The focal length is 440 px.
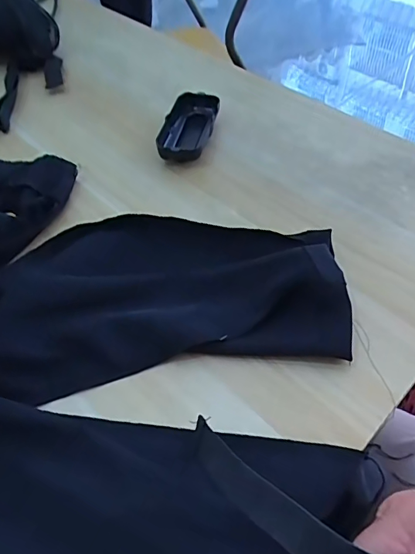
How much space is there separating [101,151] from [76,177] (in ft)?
0.170

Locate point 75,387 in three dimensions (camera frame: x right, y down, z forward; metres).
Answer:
(-0.099, 0.083, 0.331)

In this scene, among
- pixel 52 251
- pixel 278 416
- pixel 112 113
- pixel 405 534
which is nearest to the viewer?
pixel 405 534

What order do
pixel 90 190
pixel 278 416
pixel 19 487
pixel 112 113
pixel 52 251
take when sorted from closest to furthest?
pixel 19 487 < pixel 278 416 < pixel 52 251 < pixel 90 190 < pixel 112 113

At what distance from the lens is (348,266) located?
0.391 metres

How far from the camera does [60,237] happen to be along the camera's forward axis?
1.304 feet

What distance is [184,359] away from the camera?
342 millimetres

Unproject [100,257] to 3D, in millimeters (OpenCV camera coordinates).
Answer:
(-92, -17, 379)

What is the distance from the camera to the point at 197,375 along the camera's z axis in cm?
33.4

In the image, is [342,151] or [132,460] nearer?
[132,460]

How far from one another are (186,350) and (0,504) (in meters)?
0.156

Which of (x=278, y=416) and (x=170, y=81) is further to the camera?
(x=170, y=81)

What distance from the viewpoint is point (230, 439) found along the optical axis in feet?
1.006

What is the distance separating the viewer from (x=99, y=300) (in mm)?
360

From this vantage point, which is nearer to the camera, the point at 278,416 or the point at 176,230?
the point at 278,416

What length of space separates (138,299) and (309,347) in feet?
0.468

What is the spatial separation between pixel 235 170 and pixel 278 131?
79 millimetres

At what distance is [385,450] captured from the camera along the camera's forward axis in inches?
16.85

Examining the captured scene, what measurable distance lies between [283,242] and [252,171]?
0.129 metres

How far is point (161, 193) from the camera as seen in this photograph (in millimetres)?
464

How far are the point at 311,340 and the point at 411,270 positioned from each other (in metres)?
0.124

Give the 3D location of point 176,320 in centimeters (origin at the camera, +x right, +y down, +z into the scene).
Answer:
(-2.5, 3.5, 35.8)

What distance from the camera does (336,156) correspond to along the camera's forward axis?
0.484m
